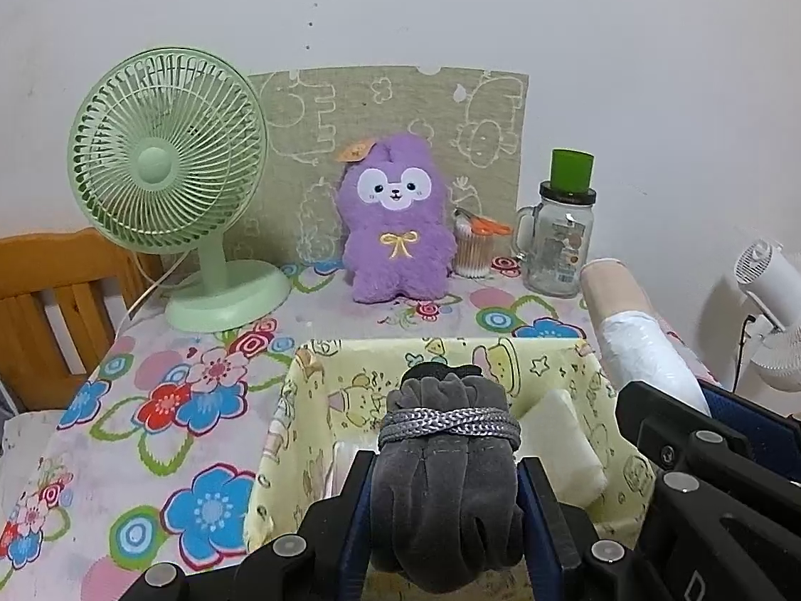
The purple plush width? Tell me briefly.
Best guess: 13 cm.
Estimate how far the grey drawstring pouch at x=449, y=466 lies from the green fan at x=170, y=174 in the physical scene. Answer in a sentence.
The distance is about 39 cm.
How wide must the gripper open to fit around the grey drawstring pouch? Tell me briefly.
About 3 cm across.
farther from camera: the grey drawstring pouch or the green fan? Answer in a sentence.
The green fan is further.
